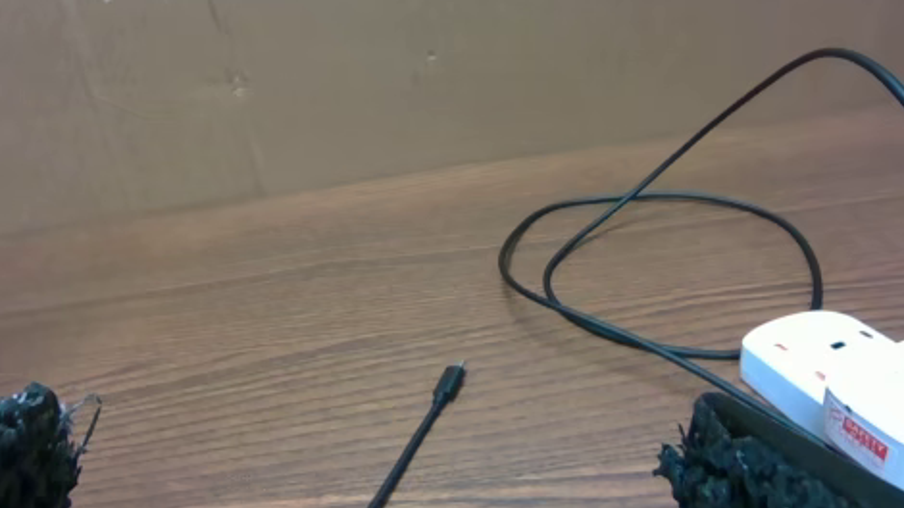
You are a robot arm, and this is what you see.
- How far ahead of the fingertips is the white adapter seen at 874,391, measured along the gripper's pointing direction, in inches? Number only.
= 4.7
- Determine the left-right offset of the white adapter seen at 874,391 from the fingertips. (Unit: inches)
= 7.6 right
